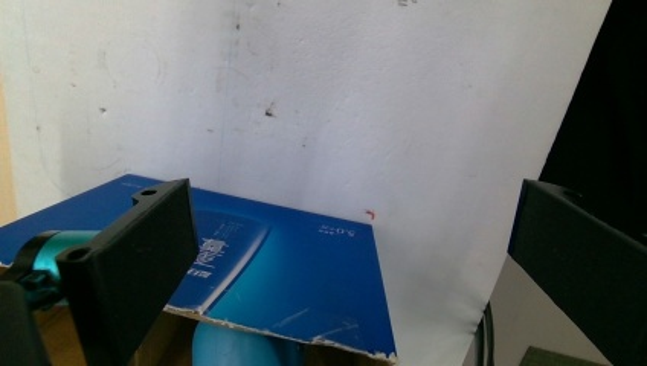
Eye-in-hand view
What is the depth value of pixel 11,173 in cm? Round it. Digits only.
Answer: 33
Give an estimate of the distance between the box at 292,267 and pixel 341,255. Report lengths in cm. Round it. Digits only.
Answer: 5
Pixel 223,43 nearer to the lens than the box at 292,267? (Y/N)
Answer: N
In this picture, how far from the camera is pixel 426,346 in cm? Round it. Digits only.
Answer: 37
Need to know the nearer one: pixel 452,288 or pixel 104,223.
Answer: pixel 104,223
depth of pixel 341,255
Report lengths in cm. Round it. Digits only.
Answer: 25
